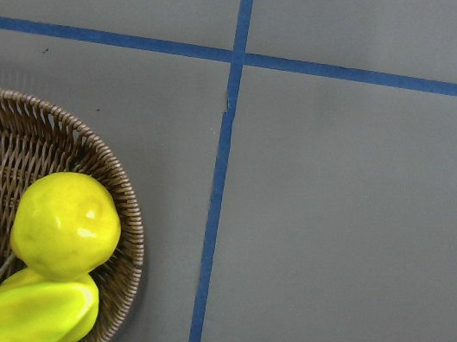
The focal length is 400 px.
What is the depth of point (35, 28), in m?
0.330
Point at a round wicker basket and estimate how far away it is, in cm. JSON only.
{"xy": [8, 137], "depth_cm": 32.7}
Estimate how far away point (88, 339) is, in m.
0.303
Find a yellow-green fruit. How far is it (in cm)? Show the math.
Pixel: (66, 231)
Edge pixels: (26, 191), (105, 260)
Apparent size = sqrt((105 - 26)^2 + (260 - 191)^2) = 105 px
Actual size ≈ 7.2 cm
Distance from the camera = focal length * actual size / apparent size = 400 * 7.2 / 105 = 27.4 cm
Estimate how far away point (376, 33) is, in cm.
32.9
